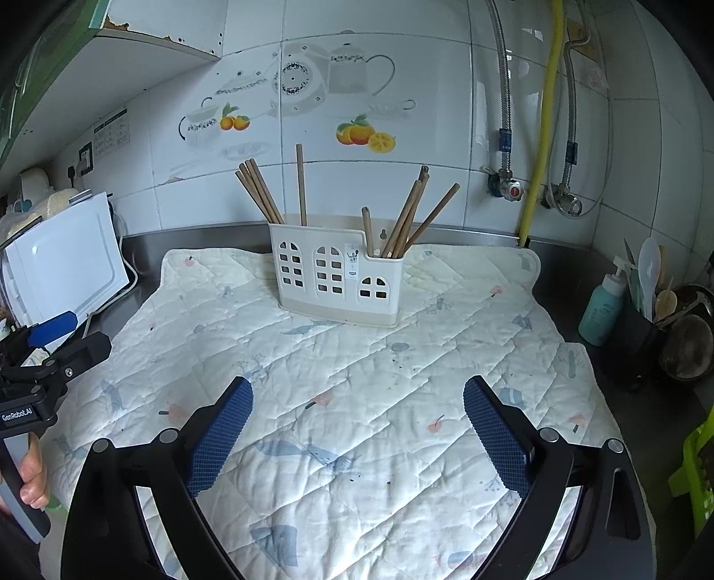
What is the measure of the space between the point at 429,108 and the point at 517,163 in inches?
7.26

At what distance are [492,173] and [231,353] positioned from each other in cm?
50.3

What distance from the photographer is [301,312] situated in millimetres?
422

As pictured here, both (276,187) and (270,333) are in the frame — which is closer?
(270,333)

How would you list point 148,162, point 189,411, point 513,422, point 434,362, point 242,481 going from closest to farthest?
point 513,422 → point 242,481 → point 189,411 → point 434,362 → point 148,162

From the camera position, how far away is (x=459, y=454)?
0.219m

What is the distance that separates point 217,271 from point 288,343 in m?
0.267

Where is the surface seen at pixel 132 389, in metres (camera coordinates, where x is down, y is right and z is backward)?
(0.114, -0.297, -0.261)

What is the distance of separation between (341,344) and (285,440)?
155 millimetres

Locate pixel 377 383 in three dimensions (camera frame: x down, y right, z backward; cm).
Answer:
(9.1, 2.4, -30.3)

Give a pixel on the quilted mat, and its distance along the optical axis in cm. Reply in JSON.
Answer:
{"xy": [357, 366], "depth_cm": 32.7}

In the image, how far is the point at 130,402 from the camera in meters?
0.243

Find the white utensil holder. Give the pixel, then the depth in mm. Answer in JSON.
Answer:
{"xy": [337, 277], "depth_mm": 371}

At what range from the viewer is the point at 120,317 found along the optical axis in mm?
427

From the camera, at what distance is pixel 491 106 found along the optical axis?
13.31 inches

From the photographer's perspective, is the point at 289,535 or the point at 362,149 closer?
the point at 289,535

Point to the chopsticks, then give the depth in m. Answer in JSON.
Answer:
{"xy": [259, 192], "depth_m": 0.334}

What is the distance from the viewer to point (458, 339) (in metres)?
0.367

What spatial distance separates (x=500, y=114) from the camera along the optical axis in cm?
34.2

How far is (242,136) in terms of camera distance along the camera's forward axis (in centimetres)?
40.4
